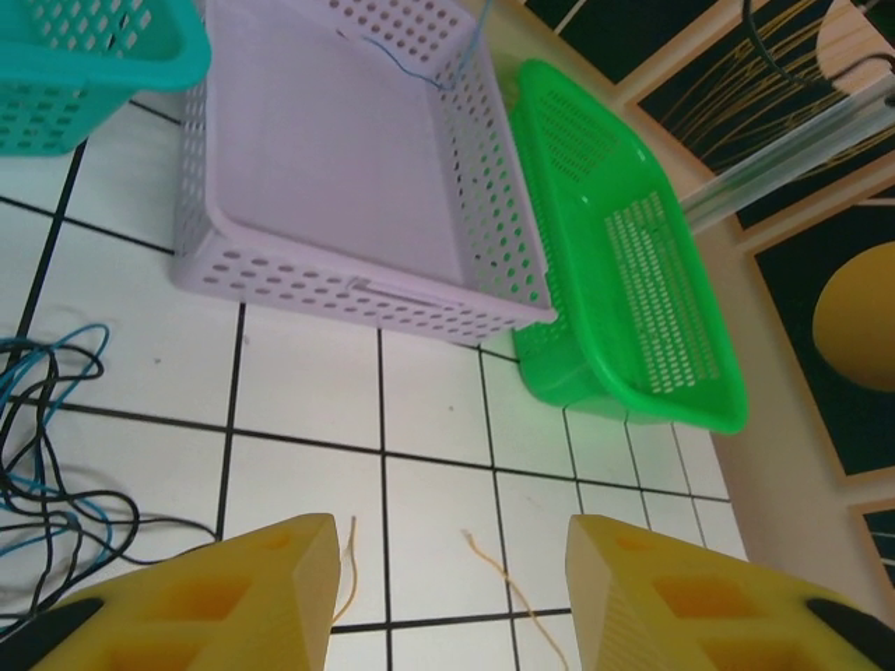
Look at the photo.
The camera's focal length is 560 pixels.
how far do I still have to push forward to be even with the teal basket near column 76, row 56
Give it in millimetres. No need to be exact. About 165 mm along the axis.
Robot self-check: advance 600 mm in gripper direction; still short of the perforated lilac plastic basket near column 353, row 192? nope
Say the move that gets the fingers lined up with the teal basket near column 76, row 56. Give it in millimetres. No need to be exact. Go 143 mm to the left and 76 mm up.
